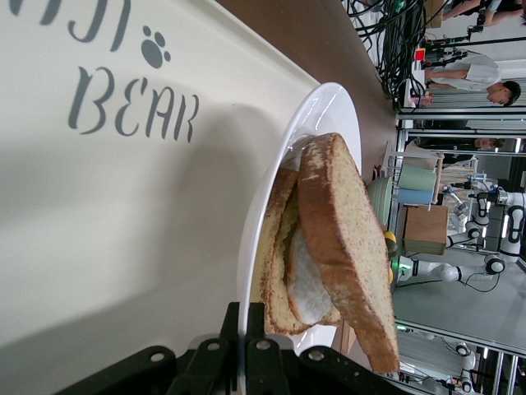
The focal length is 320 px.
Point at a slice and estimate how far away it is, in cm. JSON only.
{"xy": [343, 238], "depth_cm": 16.7}
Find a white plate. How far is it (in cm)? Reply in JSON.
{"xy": [325, 111], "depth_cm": 22.7}
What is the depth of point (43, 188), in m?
0.124
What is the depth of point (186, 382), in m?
0.090
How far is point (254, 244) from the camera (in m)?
0.131
